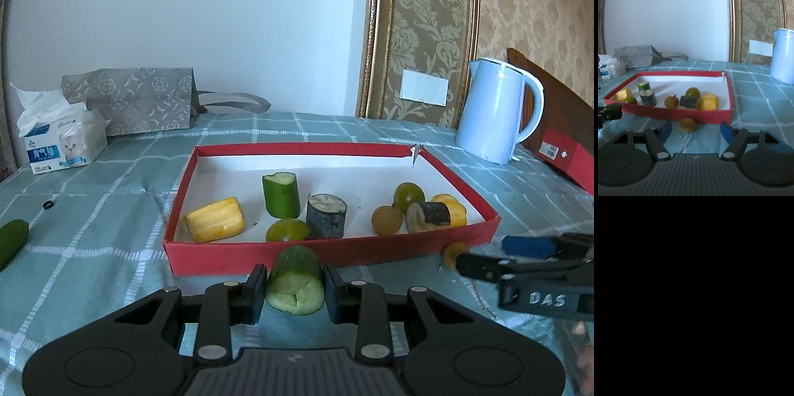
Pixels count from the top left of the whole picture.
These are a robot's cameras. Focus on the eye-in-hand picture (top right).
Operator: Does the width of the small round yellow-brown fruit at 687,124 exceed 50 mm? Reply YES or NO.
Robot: NO
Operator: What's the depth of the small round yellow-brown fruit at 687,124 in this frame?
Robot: about 0.175 m
